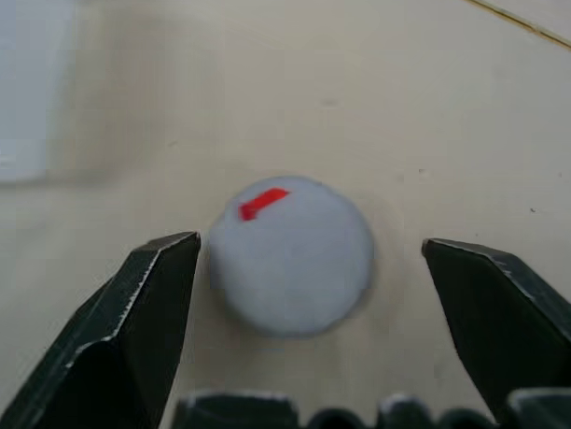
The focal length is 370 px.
For the spot at pixel (544, 42) versus the spot at pixel (347, 381), closer to the camera is the spot at pixel (347, 381).
Along the camera's viewing axis, the grey lid at (292, 255) is 3.7 inches out.
Of the spot at pixel (59, 338) and the spot at pixel (349, 232), the camera is farther from the spot at pixel (349, 232).
From the viewpoint of this photo, the spot at pixel (389, 192) is 5.1 inches away.
The range from the camera to the spot at pixel (522, 325) is 2.6 inches.
distance from the spot at pixel (522, 325) to the grey lid at (292, 255) is roughly 2.0 inches
Looking through the camera, the spot at pixel (341, 201) is about 4.4 inches away.
